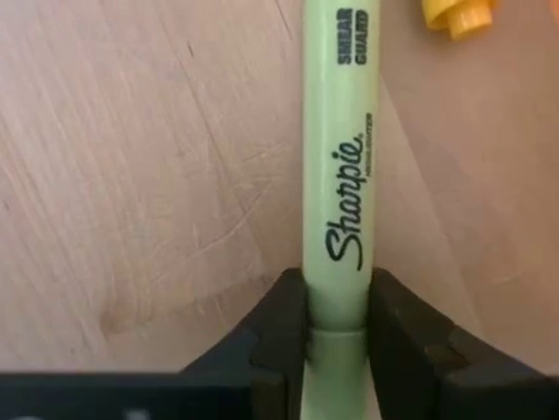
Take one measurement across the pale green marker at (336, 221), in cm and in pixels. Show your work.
Physical size ≈ 1.6 cm
Edges: (303, 221), (373, 221)
Size in the image = 373 - 303 = 70 px
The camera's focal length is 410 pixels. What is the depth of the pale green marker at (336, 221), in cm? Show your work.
Distance = focal length × physical size / size in the image = 410 × 1.6 / 70 = 9.4 cm
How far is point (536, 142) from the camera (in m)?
0.109
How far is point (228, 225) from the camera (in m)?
0.109
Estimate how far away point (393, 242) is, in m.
0.111
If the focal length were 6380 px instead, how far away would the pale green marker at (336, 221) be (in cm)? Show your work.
Distance = focal length × physical size / size in the image = 6380 × 1.6 / 70 = 145.8 cm
